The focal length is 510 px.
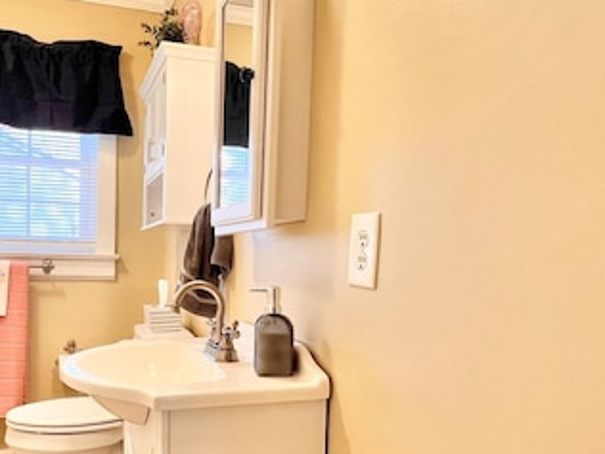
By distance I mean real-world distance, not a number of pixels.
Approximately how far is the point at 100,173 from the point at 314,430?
1.95 metres

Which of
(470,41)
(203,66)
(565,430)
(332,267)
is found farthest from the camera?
(203,66)

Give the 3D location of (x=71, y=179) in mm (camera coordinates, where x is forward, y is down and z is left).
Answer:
(2486, -237, 1178)

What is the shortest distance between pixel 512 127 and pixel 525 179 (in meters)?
0.07

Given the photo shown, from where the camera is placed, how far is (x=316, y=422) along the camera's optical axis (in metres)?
1.05

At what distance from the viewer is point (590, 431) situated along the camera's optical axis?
0.58m

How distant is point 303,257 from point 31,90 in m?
1.88

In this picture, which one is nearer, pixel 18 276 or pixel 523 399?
pixel 523 399

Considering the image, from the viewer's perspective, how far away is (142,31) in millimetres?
2641

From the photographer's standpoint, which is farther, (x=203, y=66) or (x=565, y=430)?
(x=203, y=66)

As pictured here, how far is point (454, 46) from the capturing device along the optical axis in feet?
2.69

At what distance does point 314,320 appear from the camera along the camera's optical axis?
114cm

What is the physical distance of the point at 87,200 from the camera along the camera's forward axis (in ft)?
8.23

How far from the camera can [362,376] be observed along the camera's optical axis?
96 centimetres

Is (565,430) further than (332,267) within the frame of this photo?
No

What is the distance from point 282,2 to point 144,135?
162 cm

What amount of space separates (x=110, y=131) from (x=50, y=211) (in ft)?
1.64

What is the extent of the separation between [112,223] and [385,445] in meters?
2.03

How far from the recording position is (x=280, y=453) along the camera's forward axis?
1.00m

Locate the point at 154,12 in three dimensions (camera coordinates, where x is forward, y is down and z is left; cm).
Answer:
(267, -107, 78)

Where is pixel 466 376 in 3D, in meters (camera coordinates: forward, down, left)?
(0.74, 0.21, -0.22)

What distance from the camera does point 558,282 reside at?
0.63 metres

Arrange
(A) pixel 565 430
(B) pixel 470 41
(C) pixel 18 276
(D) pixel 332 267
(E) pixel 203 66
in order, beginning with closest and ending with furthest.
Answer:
1. (A) pixel 565 430
2. (B) pixel 470 41
3. (D) pixel 332 267
4. (E) pixel 203 66
5. (C) pixel 18 276
